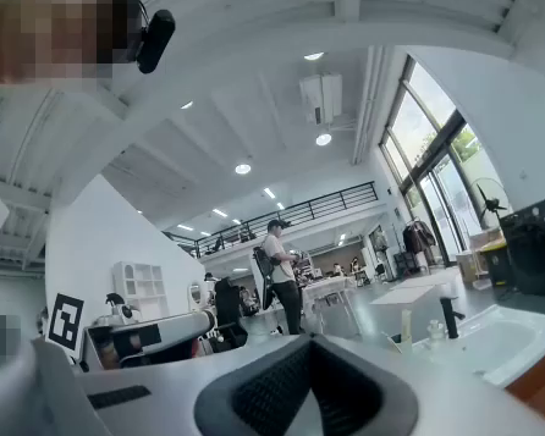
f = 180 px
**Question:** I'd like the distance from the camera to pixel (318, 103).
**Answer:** 439.2 centimetres or so.

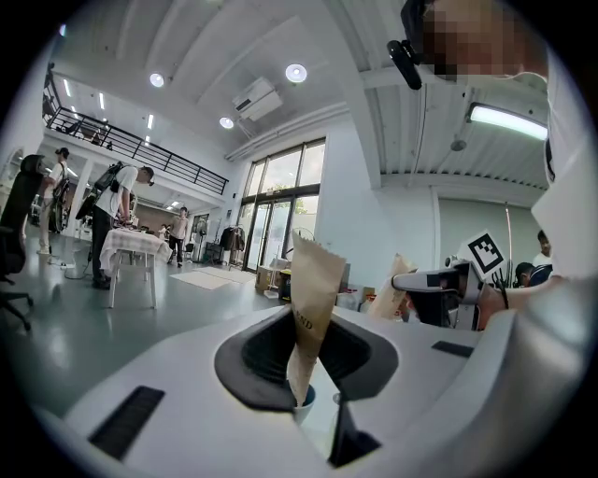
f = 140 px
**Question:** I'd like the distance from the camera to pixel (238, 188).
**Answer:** 483.0 centimetres or so.

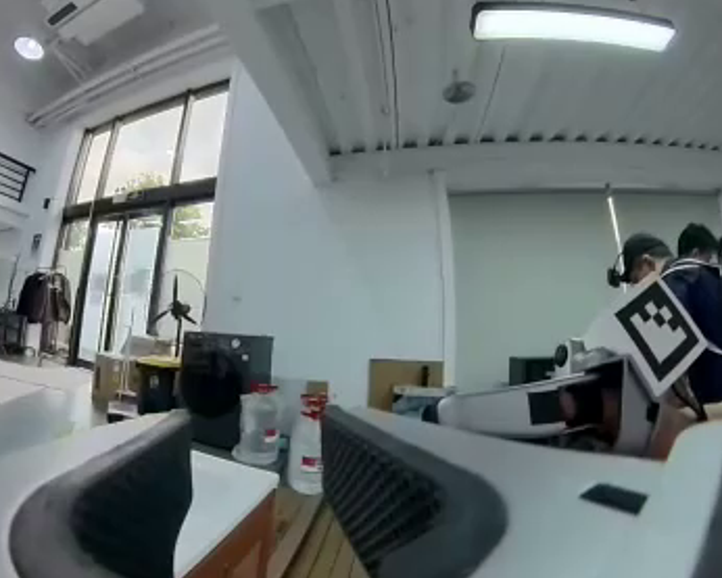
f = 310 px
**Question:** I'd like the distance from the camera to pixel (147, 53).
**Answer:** 297.2 centimetres or so.

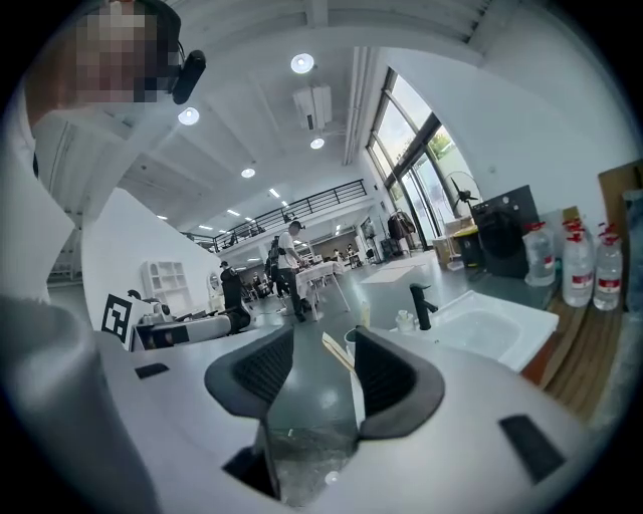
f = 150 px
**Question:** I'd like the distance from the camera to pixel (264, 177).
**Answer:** 592.1 centimetres or so.

